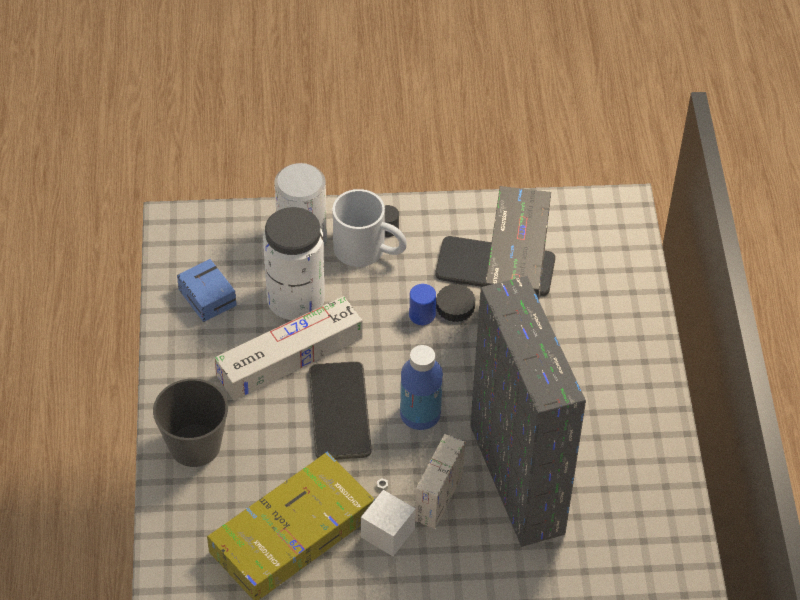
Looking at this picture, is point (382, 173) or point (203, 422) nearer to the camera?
point (203, 422)

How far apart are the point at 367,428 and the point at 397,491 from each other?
0.095 m

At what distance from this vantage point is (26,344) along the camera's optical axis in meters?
3.249

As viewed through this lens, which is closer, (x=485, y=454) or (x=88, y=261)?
(x=485, y=454)

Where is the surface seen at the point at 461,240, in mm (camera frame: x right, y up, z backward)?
(82, 80, -2606)

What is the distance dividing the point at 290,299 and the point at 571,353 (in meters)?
0.367

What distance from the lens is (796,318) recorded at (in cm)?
330.5

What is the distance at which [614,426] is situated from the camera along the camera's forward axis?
2.434m

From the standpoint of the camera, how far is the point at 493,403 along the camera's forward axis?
2.284 meters

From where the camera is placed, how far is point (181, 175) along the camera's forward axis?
348.6cm

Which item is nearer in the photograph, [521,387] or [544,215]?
[521,387]

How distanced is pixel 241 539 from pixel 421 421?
0.281m

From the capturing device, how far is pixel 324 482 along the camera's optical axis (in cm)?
233.2

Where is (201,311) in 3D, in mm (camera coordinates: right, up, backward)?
(-256, -15, -2509)

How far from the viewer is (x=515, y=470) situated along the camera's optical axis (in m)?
2.260

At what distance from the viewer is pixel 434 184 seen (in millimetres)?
3481

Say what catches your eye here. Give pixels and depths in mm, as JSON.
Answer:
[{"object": "jar", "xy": [294, 262], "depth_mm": 2429}, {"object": "mug", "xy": [362, 229], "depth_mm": 2526}]

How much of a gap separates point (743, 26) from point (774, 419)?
1654 mm
